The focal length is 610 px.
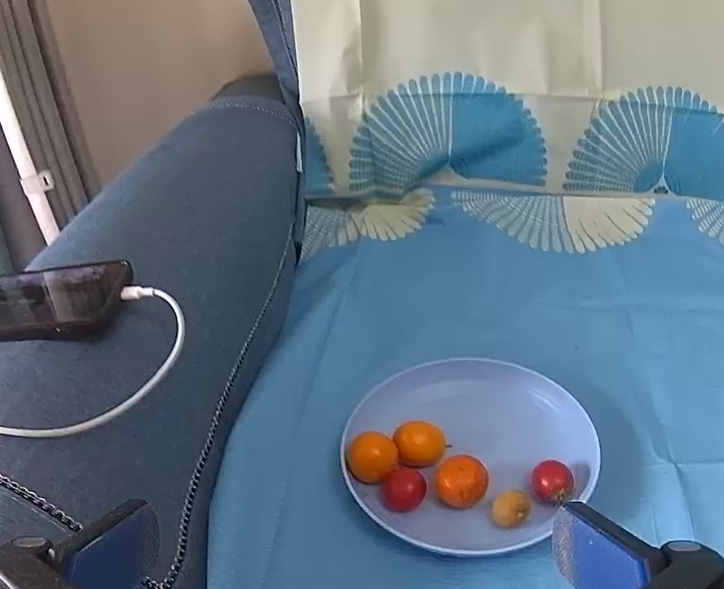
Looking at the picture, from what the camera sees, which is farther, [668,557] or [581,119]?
[581,119]

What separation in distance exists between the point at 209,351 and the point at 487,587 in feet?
0.91

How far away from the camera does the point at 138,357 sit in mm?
380

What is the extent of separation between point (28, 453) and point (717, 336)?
1.992ft

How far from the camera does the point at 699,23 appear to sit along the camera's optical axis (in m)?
0.66

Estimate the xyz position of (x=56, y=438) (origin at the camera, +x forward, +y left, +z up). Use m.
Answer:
(0.311, 0.176, -0.079)

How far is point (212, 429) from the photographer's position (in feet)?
1.51

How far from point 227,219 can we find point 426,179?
312 mm

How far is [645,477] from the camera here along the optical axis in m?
0.42

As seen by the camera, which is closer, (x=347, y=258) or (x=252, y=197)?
(x=252, y=197)

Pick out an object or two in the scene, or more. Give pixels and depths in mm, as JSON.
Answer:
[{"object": "plate", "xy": [492, 387], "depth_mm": 506}, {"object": "blue cloth", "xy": [663, 321], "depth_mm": 574}]

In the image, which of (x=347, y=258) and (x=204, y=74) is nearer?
(x=347, y=258)

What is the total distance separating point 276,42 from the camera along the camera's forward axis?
2.583ft

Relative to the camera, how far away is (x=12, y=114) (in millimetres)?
732

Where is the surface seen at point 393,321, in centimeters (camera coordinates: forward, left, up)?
(61.0, -3.1, -2.7)

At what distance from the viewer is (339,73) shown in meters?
0.74

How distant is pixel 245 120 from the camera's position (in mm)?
746

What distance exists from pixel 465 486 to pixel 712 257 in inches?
18.55
